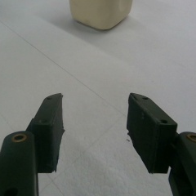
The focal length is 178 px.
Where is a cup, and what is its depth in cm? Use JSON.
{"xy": [101, 12], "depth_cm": 24.6}
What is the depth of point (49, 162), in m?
0.078
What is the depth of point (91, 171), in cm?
15.0
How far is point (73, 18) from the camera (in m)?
0.289
